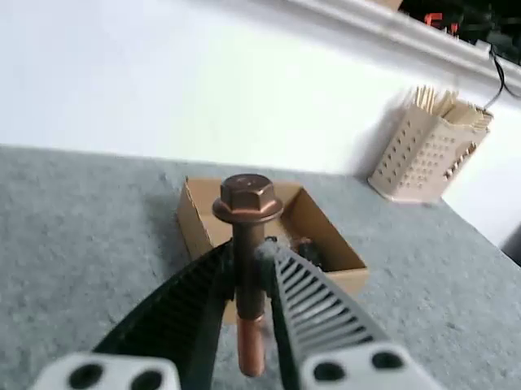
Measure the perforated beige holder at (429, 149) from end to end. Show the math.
Actual size ≈ 14.8 cm
Endpoints: (401, 202), (447, 122)
Apparent size = sqrt((447 - 401)^2 + (202 - 122)^2) = 92 px
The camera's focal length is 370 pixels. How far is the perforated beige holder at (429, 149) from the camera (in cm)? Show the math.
Depth = focal length * actual size / apparent size = 370 * 14.8 / 92 = 59.5 cm
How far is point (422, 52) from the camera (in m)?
0.549
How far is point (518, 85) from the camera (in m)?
0.631
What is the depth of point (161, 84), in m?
0.436
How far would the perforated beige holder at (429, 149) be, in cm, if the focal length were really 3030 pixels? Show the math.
Depth = focal length * actual size / apparent size = 3030 * 14.8 / 92 = 487.4 cm
